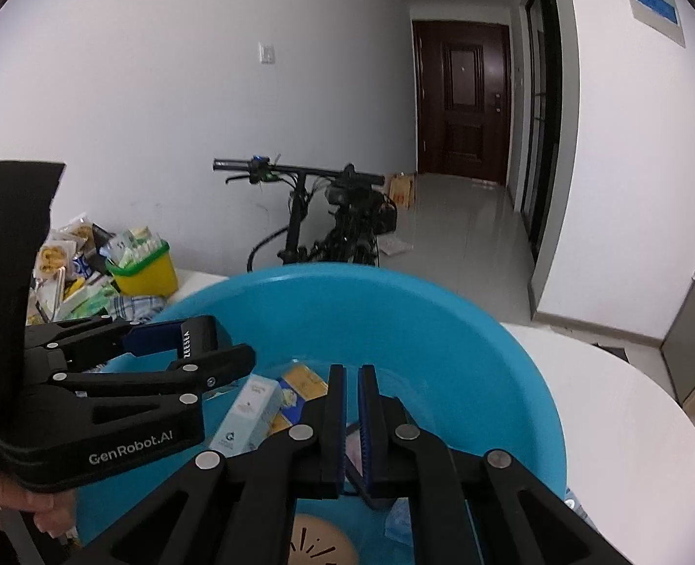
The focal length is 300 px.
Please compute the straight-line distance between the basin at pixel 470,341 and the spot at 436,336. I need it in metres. 0.035
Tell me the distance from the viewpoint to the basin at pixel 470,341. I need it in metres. 0.218
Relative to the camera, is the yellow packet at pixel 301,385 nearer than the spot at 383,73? Yep
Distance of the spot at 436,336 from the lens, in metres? 0.247
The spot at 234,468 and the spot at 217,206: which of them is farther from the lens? spot at 217,206
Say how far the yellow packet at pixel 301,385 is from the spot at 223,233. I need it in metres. 0.898
